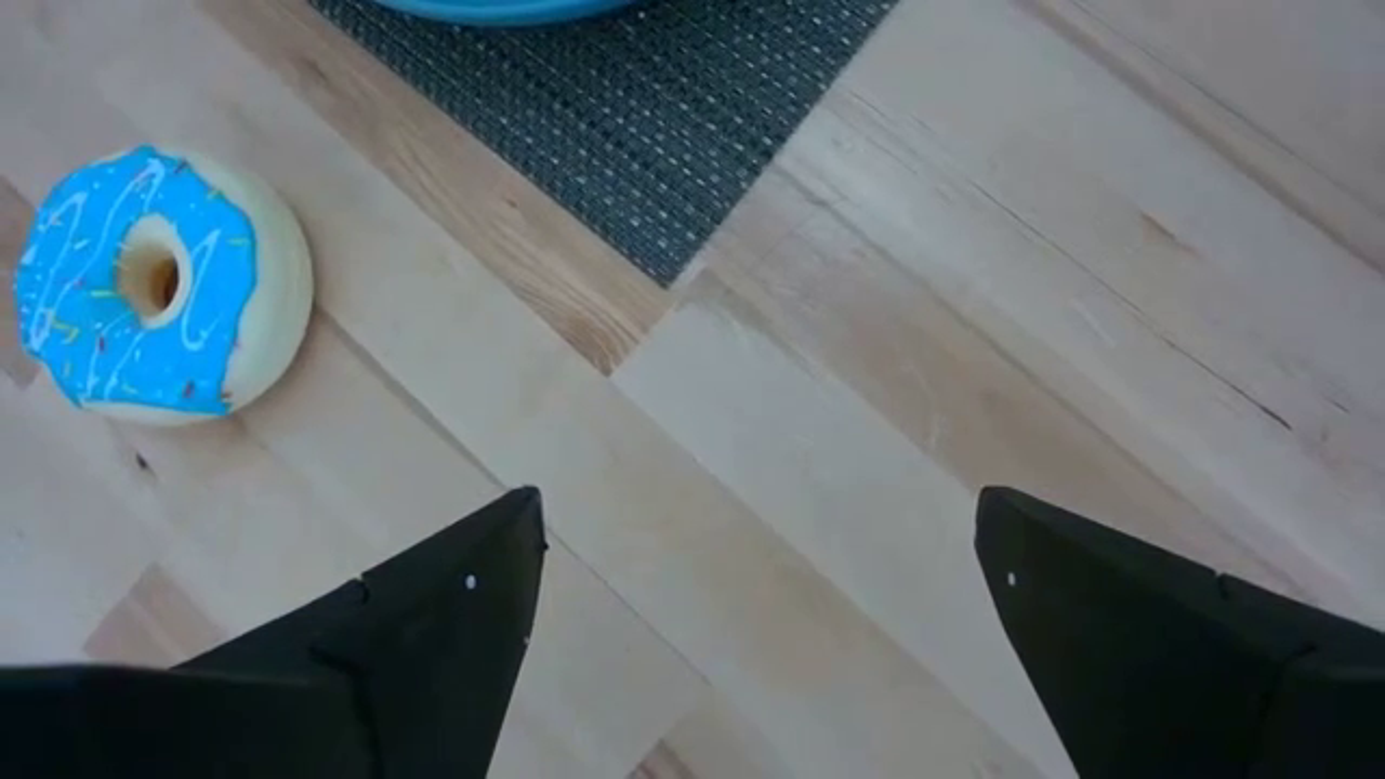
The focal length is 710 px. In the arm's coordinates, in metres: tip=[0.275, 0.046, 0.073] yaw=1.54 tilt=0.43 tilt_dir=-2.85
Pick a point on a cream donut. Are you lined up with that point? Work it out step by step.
Cream donut: at (165, 267)
Where the gripper would land: (779, 474)
Gap right in the image ≈ -0.180 m
Gap up in the image ≈ 0.059 m
Image right, in the arm's axes = (cos(yaw), sin(yaw)) = (cos(1.54), sin(1.54)) = (0.031, 1.000)
Image up, in the arm's axes = (-sin(yaw), cos(yaw)) = (-1.000, 0.031)
Move = gap right × image right + gap up × image up = -0.180 × (0.031, 1.000) + 0.059 × (-1.000, 0.031) = (-0.065, -0.178) m
Goal = tip + move = (0.275, 0.046) + (-0.065, -0.178) = (0.210, -0.132) m
Length of the move = √((-0.065)² + (-0.178)²) = 0.189 m
Lined up (within 0.02 m)? 0.189 ≥ 0.02, so no
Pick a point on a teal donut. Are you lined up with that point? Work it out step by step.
Teal donut: at (117, 360)
Where the gripper would land: (779, 474)
Gap right in the image ≈ -0.181 m
Gap up in the image ≈ 0.030 m
Image right, in the arm's axes = (cos(yaw), sin(yaw)) = (cos(1.54), sin(1.54)) = (0.031, 1.000)
Image up, in the arm's axes = (-sin(yaw), cos(yaw)) = (-1.000, 0.031)
Move = gap right × image right + gap up × image up = -0.181 × (0.031, 1.000) + 0.030 × (-1.000, 0.031) = (-0.036, -0.180) m
Goal = tip + move = (0.275, 0.046) + (-0.036, -0.180) = (0.239, -0.134) m
Length of the move = √((-0.036)² + (-0.180)²) = 0.184 m
Lined up (within 0.02 m)? 0.184 ≥ 0.02, so no
